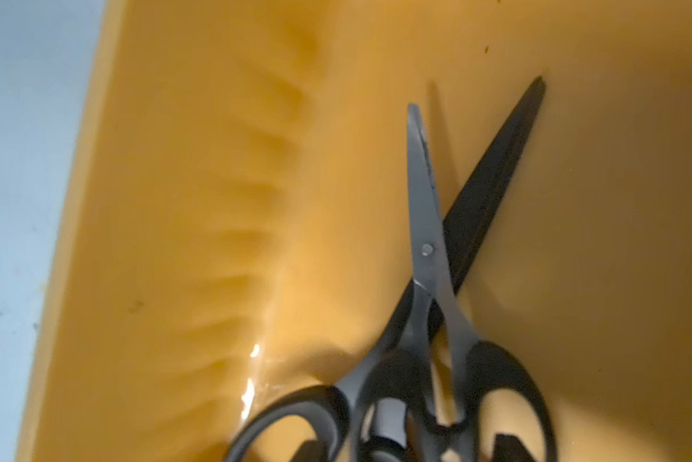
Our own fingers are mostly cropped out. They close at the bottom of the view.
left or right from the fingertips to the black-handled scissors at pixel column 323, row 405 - left
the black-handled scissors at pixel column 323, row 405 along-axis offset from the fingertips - 2 cm
